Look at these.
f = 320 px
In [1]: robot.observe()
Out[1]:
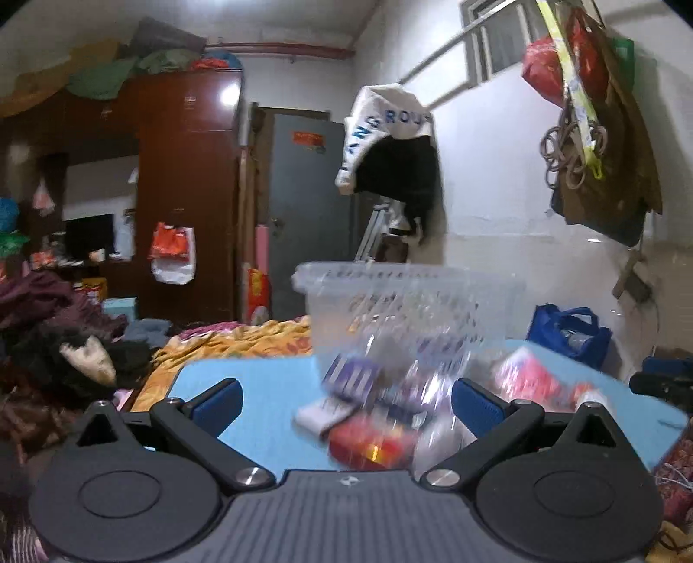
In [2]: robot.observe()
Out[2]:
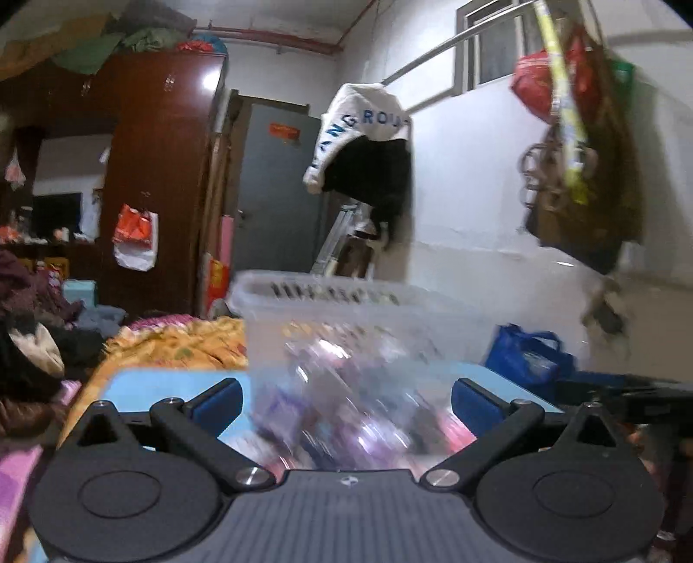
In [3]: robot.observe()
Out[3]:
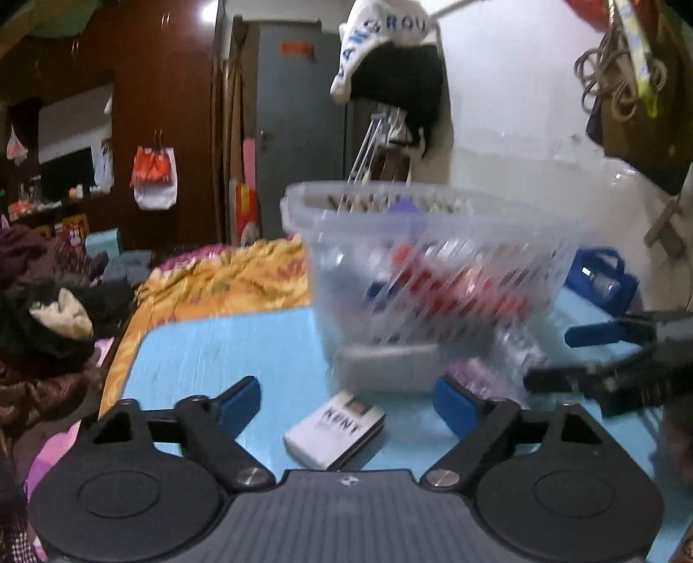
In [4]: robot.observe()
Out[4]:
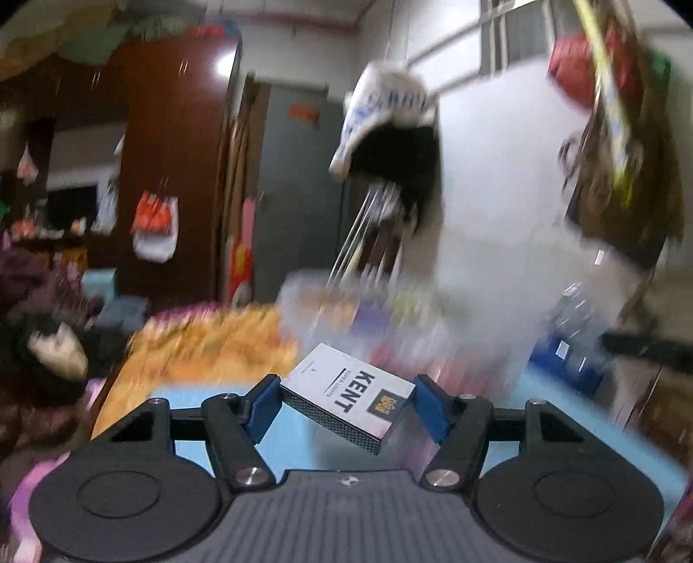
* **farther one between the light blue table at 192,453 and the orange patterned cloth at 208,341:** The orange patterned cloth
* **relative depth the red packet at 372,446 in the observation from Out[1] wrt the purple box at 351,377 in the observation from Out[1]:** -0.081 m
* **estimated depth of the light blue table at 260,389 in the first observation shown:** 0.353 m
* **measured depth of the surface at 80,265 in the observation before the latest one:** 1.029 m
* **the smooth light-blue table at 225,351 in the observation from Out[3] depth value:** 0.276 m
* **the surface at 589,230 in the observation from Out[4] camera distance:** 0.515 m
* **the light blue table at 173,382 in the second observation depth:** 0.350 m
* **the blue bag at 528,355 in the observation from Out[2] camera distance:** 0.757 m
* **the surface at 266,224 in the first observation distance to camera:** 2.696 m
